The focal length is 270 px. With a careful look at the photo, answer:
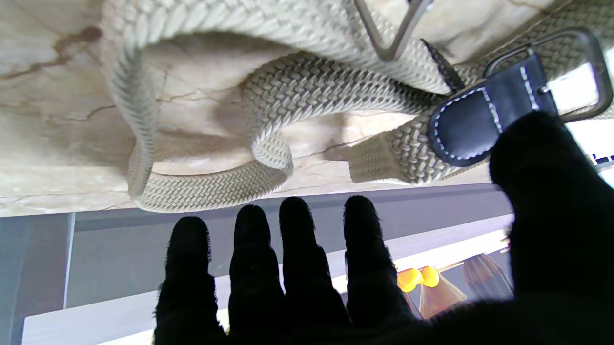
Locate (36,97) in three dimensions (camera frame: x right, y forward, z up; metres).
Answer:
(-0.119, 0.116, 0.033)

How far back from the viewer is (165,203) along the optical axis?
207mm

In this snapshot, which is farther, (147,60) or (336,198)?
(336,198)

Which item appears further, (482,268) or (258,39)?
(482,268)

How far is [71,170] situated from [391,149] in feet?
0.682

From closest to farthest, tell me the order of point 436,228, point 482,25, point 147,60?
point 147,60 < point 482,25 < point 436,228

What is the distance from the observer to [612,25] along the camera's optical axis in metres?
0.117

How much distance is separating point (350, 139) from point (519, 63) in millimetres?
127

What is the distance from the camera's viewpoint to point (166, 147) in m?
0.179

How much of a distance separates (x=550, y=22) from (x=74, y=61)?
0.735ft

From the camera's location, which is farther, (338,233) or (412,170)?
(338,233)

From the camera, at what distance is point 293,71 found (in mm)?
120

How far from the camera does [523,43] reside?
14.4 cm

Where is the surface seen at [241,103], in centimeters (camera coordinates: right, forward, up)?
(-3.8, 15.5, 4.0)

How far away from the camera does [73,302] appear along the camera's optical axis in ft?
0.711

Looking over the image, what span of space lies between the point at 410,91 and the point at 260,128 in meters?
0.074

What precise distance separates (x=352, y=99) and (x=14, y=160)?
196 millimetres

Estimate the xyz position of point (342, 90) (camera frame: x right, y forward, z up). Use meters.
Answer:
(0.016, 0.116, 0.036)

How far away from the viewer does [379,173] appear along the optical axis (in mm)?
162

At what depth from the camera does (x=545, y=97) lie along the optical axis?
118mm

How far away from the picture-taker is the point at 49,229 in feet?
0.771

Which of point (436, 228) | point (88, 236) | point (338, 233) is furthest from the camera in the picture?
point (436, 228)
